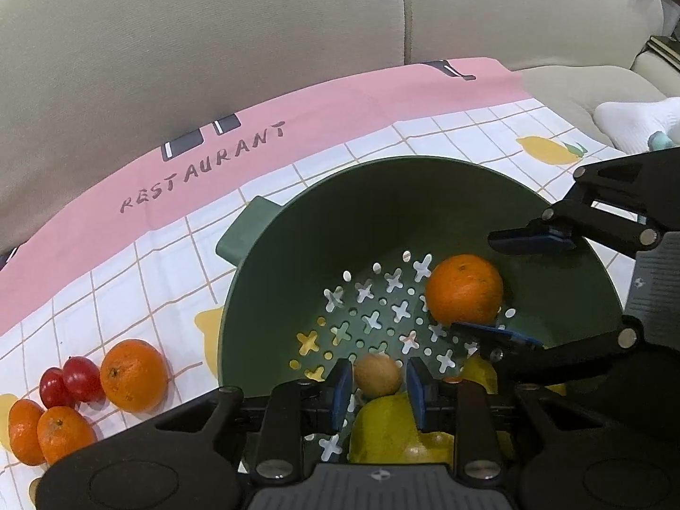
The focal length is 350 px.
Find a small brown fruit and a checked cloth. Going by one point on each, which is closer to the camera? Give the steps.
Small brown fruit: pixel (378, 375), depth ~ 15.3 cm
Checked cloth: pixel (142, 259), depth ~ 22.4 cm
Compare the depths: 15.3 < 22.4
Answer: small brown fruit
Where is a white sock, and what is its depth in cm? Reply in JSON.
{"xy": [652, 117], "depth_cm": 33.2}
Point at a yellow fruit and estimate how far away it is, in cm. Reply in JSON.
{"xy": [386, 423], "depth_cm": 14.8}
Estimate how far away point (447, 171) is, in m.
0.183
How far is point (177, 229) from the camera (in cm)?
24.0
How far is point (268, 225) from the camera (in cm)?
14.4
